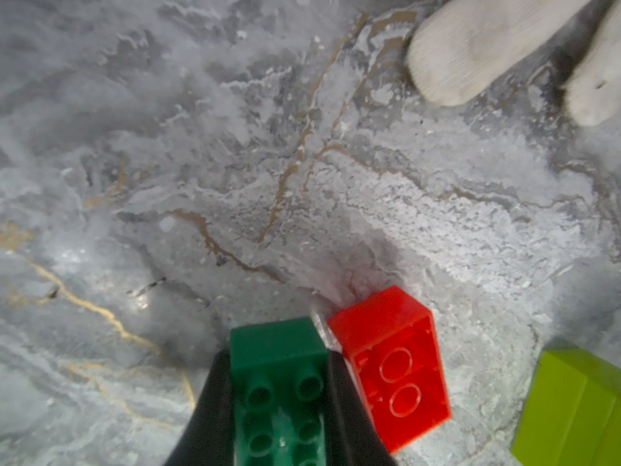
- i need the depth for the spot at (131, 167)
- I'd estimate 2.8 inches.
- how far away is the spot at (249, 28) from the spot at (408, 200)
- Around 3.1 inches, point to point.
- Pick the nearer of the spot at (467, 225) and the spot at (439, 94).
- The spot at (439, 94) is closer to the camera.
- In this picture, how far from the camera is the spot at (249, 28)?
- I'd say 2.9 inches.
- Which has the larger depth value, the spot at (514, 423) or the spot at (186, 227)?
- It would be the spot at (514, 423).
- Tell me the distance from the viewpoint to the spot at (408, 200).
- The camera is 4.2 inches from the spot at (408, 200).
